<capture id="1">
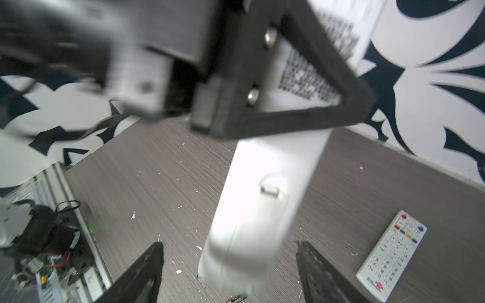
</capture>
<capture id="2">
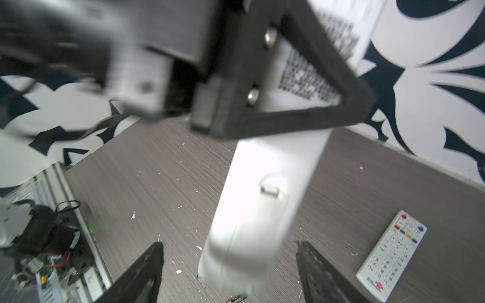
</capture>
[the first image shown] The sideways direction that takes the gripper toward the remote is right.
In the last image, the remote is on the right.
